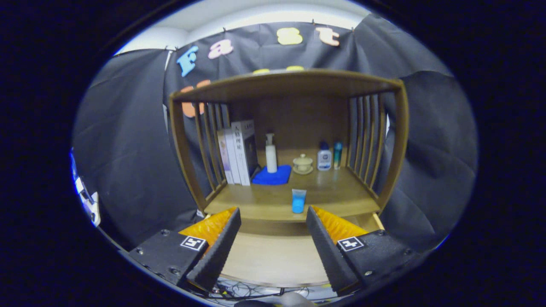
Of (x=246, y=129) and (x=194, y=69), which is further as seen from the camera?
(x=194, y=69)

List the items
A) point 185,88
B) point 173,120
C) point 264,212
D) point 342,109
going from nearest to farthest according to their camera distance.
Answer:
1. point 173,120
2. point 264,212
3. point 342,109
4. point 185,88

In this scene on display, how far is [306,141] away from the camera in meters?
0.577

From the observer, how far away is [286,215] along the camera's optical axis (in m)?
0.346

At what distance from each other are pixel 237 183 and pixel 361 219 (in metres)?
0.486

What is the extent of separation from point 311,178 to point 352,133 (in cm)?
28.4

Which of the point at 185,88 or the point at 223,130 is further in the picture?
the point at 185,88

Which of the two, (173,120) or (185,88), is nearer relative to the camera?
(173,120)

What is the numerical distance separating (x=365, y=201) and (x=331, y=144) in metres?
0.319

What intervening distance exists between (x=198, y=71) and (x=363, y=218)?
4.367ft

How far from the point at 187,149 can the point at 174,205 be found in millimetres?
994

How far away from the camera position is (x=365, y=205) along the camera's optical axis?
0.322m

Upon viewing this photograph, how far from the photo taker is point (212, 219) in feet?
0.359

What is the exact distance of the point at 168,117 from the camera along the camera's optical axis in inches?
32.12

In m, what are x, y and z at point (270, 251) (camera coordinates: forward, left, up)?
(0.300, 0.018, -0.321)

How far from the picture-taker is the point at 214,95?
0.341 m

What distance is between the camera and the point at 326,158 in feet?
1.832

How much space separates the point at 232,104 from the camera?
0.555 m

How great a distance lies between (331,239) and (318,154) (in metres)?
0.512

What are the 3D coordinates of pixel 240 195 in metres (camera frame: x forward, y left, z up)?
(0.454, 0.129, -0.165)

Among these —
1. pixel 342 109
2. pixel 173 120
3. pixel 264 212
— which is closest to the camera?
pixel 173 120

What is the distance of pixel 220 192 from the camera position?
0.479m

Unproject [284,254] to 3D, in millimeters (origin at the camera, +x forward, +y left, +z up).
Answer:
(287, -21, -325)
